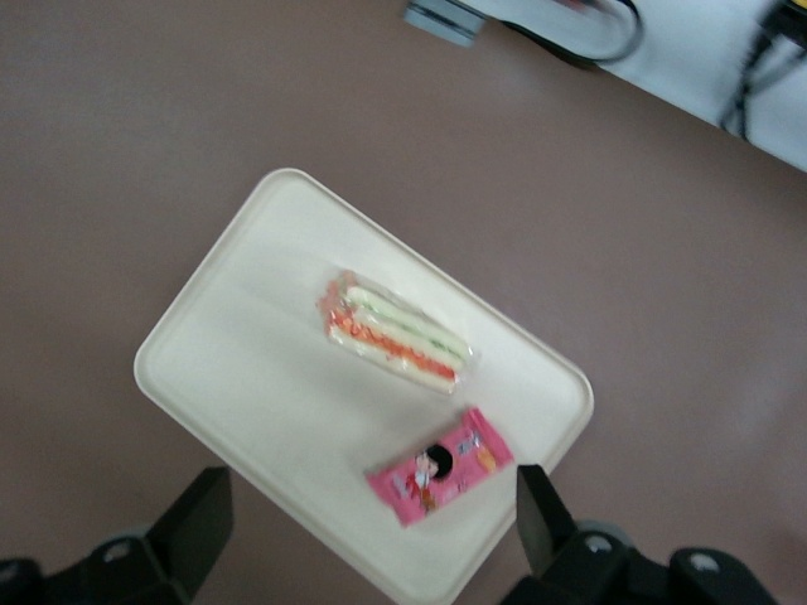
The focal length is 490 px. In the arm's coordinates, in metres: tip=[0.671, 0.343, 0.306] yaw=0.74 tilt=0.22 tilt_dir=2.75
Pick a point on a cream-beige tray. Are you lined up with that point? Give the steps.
Cream-beige tray: at (251, 366)
Going straight down, the gripper lands at: (431, 382)
Offset right in the picture ≈ -0.175 m
Offset up in the picture ≈ 0.018 m
Picture right, in the arm's axes = (cos(yaw), sin(yaw)) = (cos(0.74), sin(0.74)) = (0.738, 0.674)
Picture up, in the arm's axes = (-sin(yaw), cos(yaw)) = (-0.674, 0.738)
Move = offset right * picture right + offset up * picture up = -0.175 * (0.738, 0.674) + 0.018 * (-0.674, 0.738) = (-0.141, -0.105) m
Goal = tip + move = (0.671, 0.343) + (-0.141, -0.105) = (0.530, 0.238) m
Distance to move = sqrt((-0.141)^2 + (-0.105)^2) = 0.176 m
Lined up (within 0.02 m)? 0.176 >= 0.02, so no
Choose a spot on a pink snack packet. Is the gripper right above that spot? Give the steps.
Pink snack packet: at (443, 465)
Going straight down, the gripper lands at: (431, 382)
Offset right in the picture ≈ 0.009 m
Offset up in the picture ≈ -0.068 m
Picture right, in the arm's axes = (cos(yaw), sin(yaw)) = (cos(0.74), sin(0.74)) = (0.738, 0.674)
Picture up, in the arm's axes = (-sin(yaw), cos(yaw)) = (-0.674, 0.738)
Move = offset right * picture right + offset up * picture up = 0.009 * (0.738, 0.674) + (-0.068) * (-0.674, 0.738) = (0.052, -0.044) m
Goal = tip + move = (0.671, 0.343) + (0.052, -0.044) = (0.723, 0.299) m
Distance to move = sqrt(0.052^2 + (-0.044)^2) = 0.068 m
Lined up (within 0.02 m)? 0.068 >= 0.02, so no
